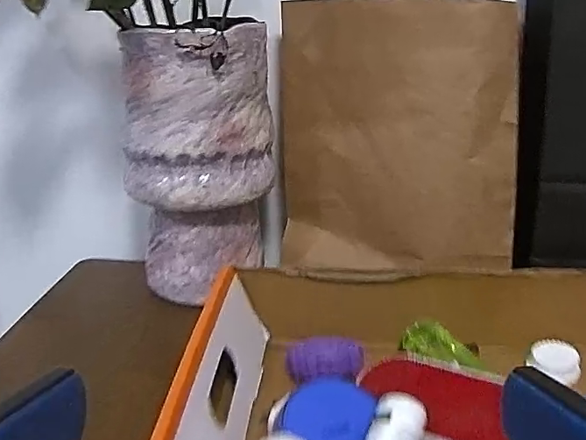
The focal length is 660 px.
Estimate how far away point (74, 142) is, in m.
0.658
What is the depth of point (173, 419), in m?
0.304
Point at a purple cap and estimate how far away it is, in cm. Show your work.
Position in the image: (323, 357)
Edge pixels: (285, 360), (363, 358)
Size in pixels = sqrt((363 - 285)**2 + (360 - 358)**2) = 78 px
Real size ~ 5.3 cm
Distance from the camera = focal length * real size / size in pixels = 660 * 5.3 / 78 = 44.8 cm
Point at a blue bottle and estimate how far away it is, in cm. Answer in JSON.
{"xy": [326, 421], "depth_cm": 34.6}
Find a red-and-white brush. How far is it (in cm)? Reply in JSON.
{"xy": [440, 403], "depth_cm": 35.5}
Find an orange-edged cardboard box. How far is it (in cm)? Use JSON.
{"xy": [196, 355], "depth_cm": 36.0}
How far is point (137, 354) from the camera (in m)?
0.488
